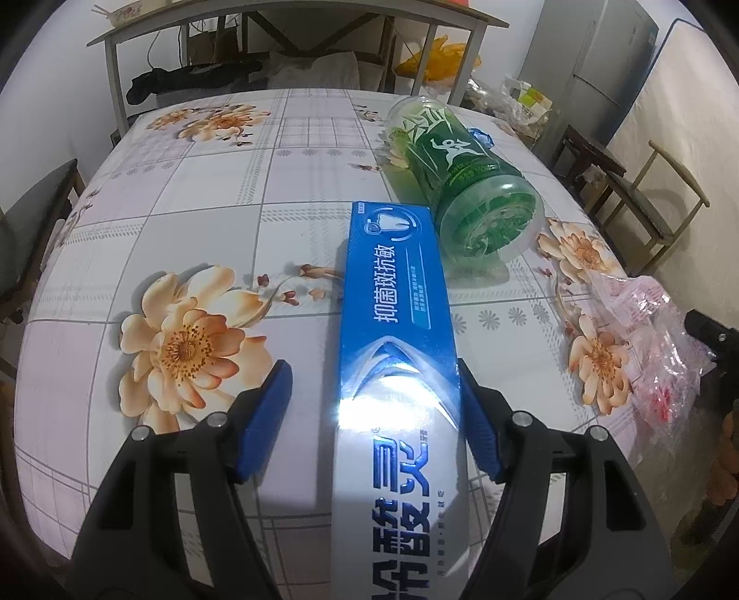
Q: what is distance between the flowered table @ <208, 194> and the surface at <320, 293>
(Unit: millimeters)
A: About 137 mm apart.
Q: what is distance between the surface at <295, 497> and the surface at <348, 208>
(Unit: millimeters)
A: About 185 mm apart.
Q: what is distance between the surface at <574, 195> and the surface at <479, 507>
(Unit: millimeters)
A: About 1967 mm apart.
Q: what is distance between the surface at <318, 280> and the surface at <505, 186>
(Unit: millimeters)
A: About 119 mm apart.
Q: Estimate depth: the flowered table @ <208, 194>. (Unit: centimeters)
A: Estimated at 19 cm.
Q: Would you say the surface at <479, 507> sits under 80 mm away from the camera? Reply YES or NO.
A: NO.
